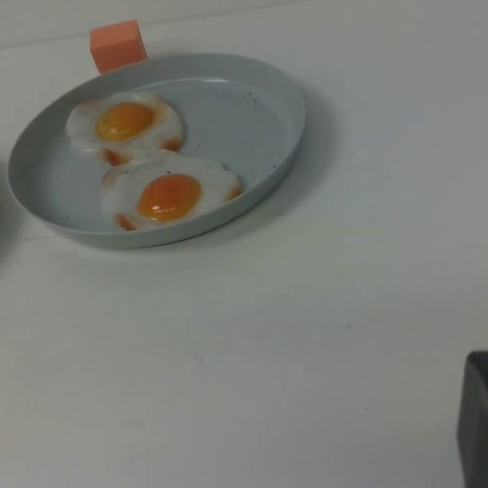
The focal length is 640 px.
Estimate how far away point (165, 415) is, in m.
0.274
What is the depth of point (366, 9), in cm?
50.8
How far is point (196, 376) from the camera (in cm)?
28.6
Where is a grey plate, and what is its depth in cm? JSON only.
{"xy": [234, 97], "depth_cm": 44.0}
